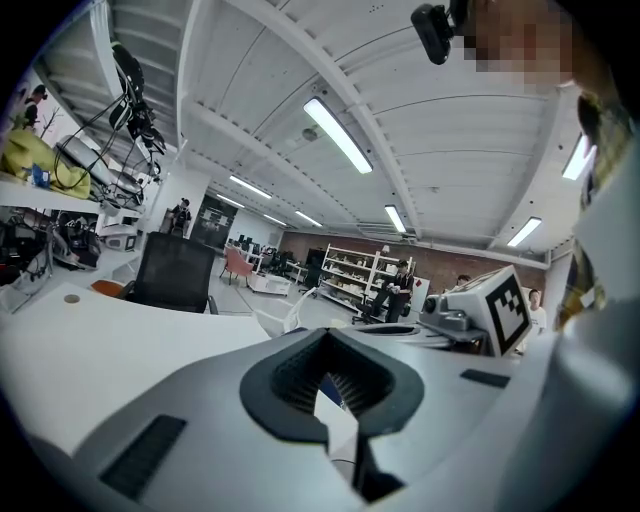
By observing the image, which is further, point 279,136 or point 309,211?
point 309,211

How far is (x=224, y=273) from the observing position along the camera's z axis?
3.86 m

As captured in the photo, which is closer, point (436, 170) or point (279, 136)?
point (436, 170)

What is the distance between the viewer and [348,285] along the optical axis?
4.63 metres

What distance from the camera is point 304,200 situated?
4358 millimetres

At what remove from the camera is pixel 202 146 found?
2.57 meters

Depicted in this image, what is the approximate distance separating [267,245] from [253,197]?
67.72 inches

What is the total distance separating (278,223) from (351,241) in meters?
2.64

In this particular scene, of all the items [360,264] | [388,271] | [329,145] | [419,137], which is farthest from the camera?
[360,264]

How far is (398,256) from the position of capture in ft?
13.96

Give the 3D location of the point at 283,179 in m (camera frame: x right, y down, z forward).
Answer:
(-0.978, -1.872, 3.478)

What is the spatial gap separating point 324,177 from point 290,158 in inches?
31.38

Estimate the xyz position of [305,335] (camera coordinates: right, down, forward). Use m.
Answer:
(-0.011, 0.053, 0.092)

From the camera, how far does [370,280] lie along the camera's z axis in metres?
4.18

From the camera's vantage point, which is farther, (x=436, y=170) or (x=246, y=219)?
(x=246, y=219)

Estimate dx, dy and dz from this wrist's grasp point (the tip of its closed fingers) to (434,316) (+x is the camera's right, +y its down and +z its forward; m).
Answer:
(0.109, 0.012, 0.020)

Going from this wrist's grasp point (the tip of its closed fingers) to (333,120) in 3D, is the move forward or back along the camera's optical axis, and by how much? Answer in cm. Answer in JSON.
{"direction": "forward", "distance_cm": 114.4}

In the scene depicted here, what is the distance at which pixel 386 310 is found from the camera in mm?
3409

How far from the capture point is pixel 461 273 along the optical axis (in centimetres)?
307.5

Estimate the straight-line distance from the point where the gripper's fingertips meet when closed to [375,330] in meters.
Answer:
0.06

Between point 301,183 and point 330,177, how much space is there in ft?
2.30

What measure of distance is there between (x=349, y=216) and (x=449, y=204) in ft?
8.83

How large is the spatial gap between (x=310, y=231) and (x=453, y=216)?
4.21 meters

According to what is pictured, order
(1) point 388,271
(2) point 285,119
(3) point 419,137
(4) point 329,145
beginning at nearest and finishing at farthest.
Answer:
(3) point 419,137 → (2) point 285,119 → (4) point 329,145 → (1) point 388,271

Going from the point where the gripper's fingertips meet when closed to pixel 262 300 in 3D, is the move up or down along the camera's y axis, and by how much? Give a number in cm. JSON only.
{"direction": "down", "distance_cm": 93.9}

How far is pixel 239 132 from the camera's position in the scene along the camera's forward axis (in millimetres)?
2006

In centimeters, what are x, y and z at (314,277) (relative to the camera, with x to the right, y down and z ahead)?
(-28.0, 79.2, 509.3)
